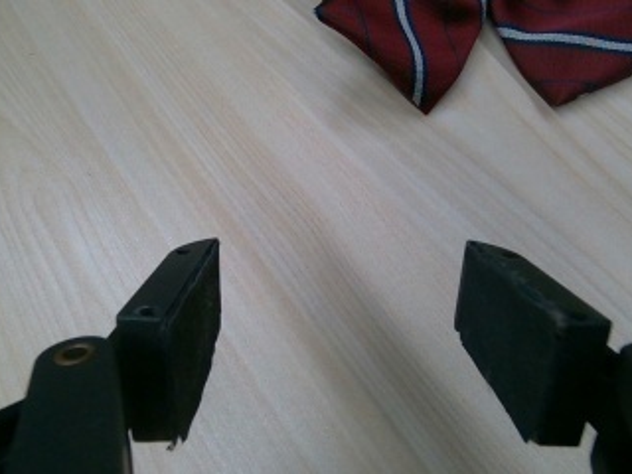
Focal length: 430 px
**Question:** How far does the spot at [200, 133] lie from the point of view of this shot? Answer in cm. Write numbers in words.
**Answer:** Nineteen centimetres

**Question:** What distance separates the spot at [46, 220] from the spot at [577, 251]? Answer in cm. Write numbers in words.
**Answer:** Twenty-two centimetres

**Question:** If you stretched a string from the spot at [382, 178] straight to the spot at [534, 99], how long would it be? Answer in cm. Write numbers in words.
**Answer:** Seven centimetres

**Question:** Range to the spot at [496, 204]? Answer in cm. Write numbers in words.
**Answer:** Seventeen centimetres

**Question:** Say whether the spot at [46, 220] is located less than 25 centimetres from the camera that shot this.
**Answer:** Yes

**Question:** I need the actual distance from the spot at [30, 89] to the spot at [496, 204], not the on-screen one. Answer in cm. Write numbers in words.
**Answer:** Twenty-two centimetres

